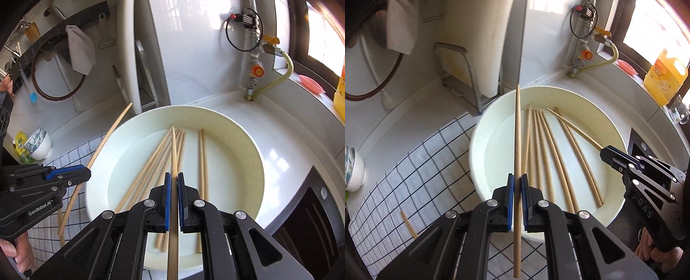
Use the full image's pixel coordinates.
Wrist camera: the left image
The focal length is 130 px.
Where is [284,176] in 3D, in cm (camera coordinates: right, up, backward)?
(24.3, -6.5, -20.9)

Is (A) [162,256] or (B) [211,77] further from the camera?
(B) [211,77]

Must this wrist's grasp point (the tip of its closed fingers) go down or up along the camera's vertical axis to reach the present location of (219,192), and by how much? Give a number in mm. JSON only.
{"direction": "down", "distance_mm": 38}

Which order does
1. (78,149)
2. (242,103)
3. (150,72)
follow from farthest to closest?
1. (242,103)
2. (78,149)
3. (150,72)

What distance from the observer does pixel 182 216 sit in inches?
2.81

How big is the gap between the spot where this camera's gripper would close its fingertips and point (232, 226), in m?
0.08

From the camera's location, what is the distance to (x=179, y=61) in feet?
0.81

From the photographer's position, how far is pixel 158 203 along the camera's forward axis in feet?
0.27

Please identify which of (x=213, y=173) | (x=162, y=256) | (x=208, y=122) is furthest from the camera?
(x=208, y=122)

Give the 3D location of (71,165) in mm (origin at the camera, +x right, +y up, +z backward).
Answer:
(-311, -56, -316)

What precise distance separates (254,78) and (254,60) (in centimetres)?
5.6

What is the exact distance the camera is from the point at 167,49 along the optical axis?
0.707 ft

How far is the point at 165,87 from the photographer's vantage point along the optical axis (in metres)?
0.29

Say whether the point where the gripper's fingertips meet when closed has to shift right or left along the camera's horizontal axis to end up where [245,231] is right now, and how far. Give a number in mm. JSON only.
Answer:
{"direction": "right", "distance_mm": 37}

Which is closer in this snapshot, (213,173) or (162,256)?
(162,256)

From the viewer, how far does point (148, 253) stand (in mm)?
145

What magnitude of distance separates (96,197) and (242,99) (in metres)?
0.49

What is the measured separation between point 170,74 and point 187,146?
163 mm

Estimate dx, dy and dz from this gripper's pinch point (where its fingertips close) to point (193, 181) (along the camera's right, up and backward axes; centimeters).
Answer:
(3.4, -2.2, -9.1)

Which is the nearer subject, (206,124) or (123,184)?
(123,184)

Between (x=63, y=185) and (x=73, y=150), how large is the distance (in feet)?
1.00

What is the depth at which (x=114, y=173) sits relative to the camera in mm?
253

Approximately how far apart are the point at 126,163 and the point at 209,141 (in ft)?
0.59

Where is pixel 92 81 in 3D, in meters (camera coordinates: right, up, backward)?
(-0.298, 0.245, -0.383)

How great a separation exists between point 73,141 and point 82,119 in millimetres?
110

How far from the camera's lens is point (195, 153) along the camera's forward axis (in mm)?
254

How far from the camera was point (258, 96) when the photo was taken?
35.9 centimetres
